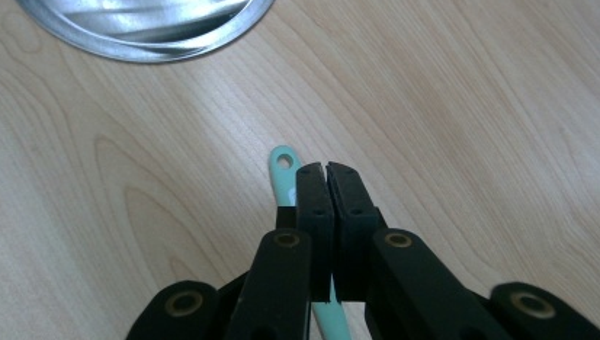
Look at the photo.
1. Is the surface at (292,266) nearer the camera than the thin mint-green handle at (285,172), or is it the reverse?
the surface at (292,266)
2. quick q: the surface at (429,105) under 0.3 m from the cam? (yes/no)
yes
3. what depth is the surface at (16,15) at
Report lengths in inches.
approximately 6.0 in
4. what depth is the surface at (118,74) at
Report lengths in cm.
approximately 15.6 cm
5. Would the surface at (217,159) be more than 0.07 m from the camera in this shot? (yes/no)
yes
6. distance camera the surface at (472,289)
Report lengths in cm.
approximately 16.6 cm
